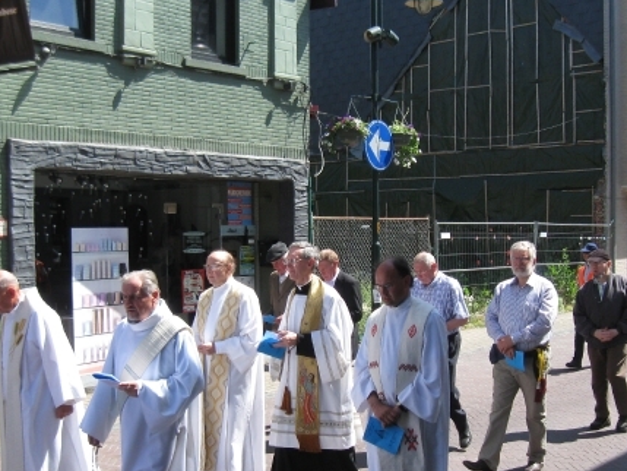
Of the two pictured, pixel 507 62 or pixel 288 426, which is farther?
pixel 507 62

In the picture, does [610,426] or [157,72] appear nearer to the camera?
[610,426]

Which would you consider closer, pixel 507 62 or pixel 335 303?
pixel 335 303

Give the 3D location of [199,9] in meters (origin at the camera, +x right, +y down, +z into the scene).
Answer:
(-1.59, -3.15, 12.72)

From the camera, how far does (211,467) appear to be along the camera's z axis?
654cm

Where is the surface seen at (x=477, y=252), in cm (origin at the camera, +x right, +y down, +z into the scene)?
(346, 36, 1908)

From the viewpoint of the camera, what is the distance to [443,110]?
2802 cm

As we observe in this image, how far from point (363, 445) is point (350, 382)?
1.87 meters

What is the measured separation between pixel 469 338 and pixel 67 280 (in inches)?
315

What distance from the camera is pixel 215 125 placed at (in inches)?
497

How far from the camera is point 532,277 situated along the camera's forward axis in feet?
24.5

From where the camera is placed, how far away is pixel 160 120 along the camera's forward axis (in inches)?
467

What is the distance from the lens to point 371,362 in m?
5.31

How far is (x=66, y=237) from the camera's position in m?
11.3

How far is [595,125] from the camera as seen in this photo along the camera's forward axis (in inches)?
1000

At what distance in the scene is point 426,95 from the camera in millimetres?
28393

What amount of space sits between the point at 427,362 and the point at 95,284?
24.3 feet

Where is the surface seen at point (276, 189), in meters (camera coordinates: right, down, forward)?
(-0.56, -0.71, 13.99)

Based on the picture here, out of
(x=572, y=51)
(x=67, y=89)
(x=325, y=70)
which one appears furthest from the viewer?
(x=325, y=70)

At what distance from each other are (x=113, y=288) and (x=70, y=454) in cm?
580

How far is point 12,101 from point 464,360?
773 cm

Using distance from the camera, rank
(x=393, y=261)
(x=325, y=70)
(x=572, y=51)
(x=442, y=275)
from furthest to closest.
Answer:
(x=325, y=70)
(x=572, y=51)
(x=442, y=275)
(x=393, y=261)

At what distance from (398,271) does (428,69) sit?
78.6 feet
